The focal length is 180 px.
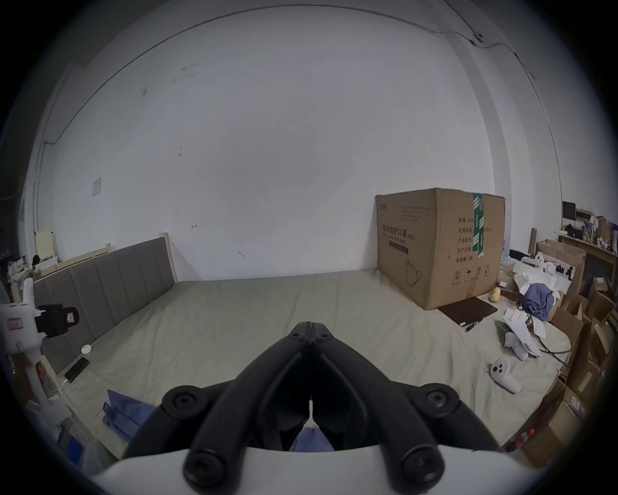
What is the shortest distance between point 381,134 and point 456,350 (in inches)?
50.70

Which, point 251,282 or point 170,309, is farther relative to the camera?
point 251,282

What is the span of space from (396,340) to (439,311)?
0.284 metres

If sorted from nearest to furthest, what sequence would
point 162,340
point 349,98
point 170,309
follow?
point 162,340 → point 170,309 → point 349,98

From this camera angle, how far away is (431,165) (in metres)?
1.099

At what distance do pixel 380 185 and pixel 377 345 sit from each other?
39.42 inches

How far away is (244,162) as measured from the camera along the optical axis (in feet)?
3.478

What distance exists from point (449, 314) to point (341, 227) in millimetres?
809

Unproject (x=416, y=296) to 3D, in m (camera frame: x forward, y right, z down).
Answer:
(0.723, 0.488, 0.222)

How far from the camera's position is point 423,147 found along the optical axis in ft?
3.507

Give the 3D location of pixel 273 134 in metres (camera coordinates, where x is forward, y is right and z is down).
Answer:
(1.030, -0.230, -0.737)

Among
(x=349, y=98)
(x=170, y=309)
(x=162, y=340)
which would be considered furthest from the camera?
(x=349, y=98)

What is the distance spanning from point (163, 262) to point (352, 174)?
1436 mm

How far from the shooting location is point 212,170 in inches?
41.56

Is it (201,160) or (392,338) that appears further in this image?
(201,160)

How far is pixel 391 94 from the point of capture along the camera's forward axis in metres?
0.973

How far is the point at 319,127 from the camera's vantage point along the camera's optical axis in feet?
3.387

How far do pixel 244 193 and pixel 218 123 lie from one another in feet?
1.882

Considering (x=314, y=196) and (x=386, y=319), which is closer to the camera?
(x=386, y=319)

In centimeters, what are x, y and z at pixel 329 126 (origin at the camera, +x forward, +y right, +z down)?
(103.2, 13.5, -79.5)

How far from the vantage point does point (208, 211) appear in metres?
1.111

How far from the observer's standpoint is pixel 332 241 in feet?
3.912

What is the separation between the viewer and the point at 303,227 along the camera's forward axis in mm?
1165
